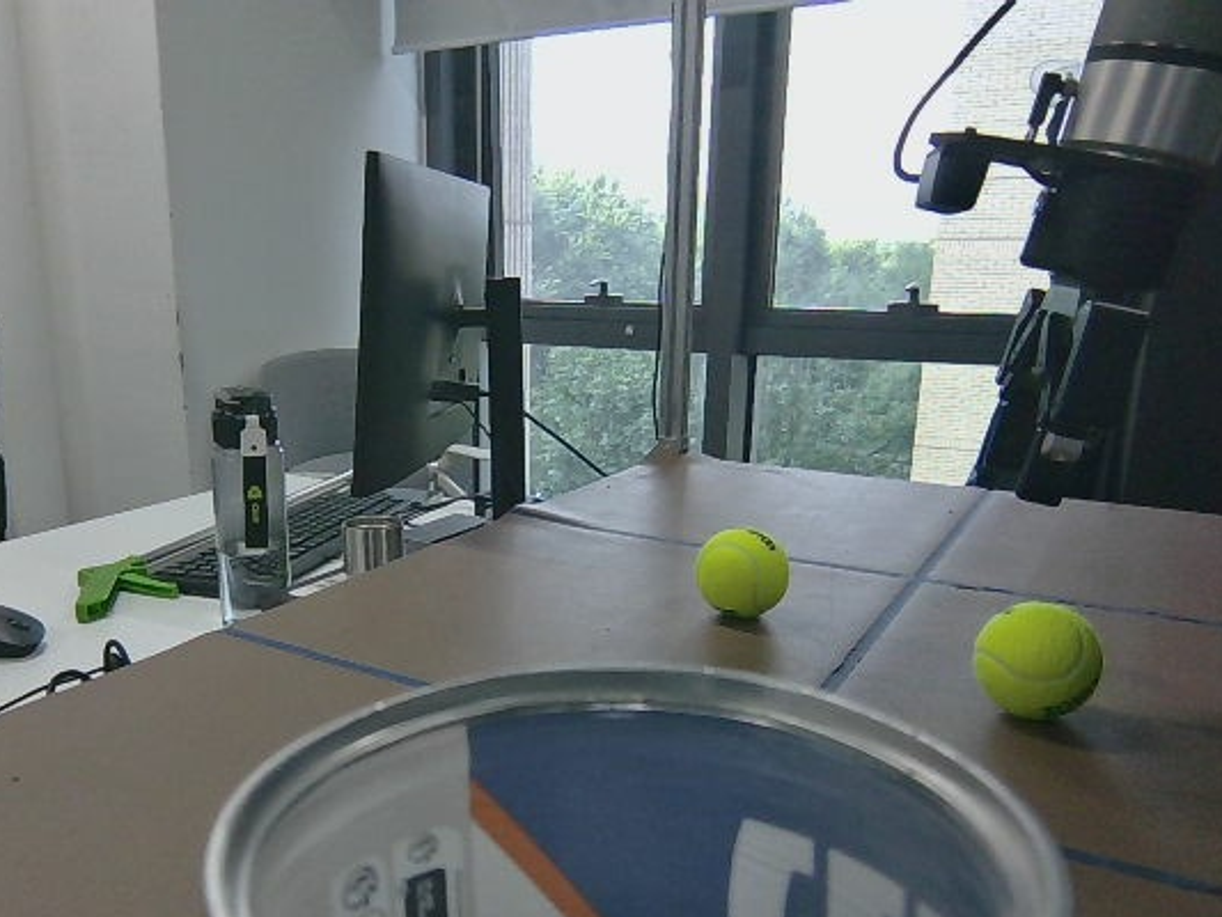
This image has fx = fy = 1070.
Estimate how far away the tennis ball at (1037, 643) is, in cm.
60.4
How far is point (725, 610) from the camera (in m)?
0.783
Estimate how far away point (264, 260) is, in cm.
247.5
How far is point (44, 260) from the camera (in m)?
2.404
